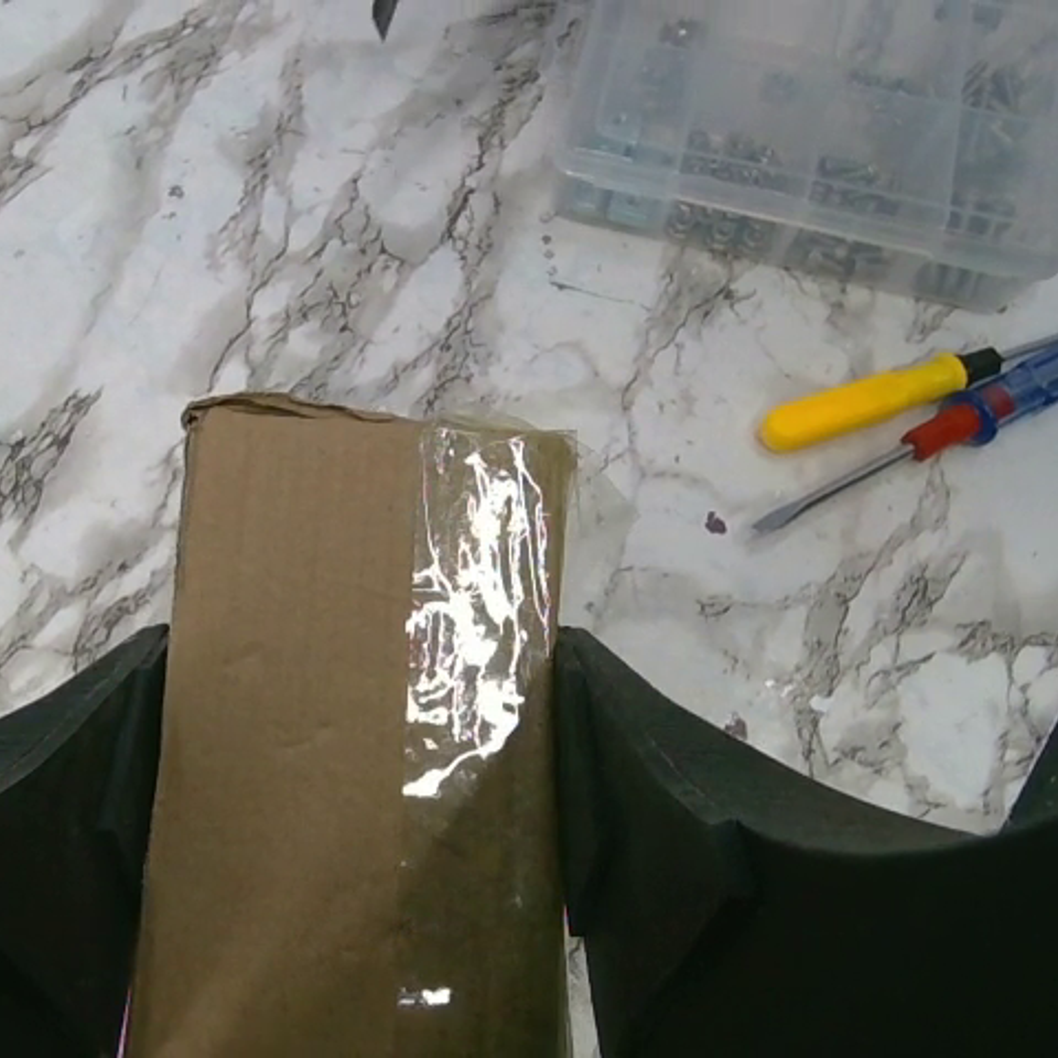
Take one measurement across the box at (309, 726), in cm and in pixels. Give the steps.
True size ≈ 5.6 cm
Edges: (163, 725), (549, 730)
Size in the image = √((549 − 163)² + (730 − 725)²) = 386 px
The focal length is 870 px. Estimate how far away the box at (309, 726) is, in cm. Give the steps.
Distance = focal length × true size ÷ size in the image = 870 × 5.6 ÷ 386 = 12.6 cm
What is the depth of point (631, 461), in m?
0.347
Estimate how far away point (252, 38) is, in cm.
41.7
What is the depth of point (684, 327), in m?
0.364
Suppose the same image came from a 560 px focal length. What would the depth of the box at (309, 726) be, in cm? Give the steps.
Distance = focal length × true size ÷ size in the image = 560 × 5.6 ÷ 386 = 8.1 cm
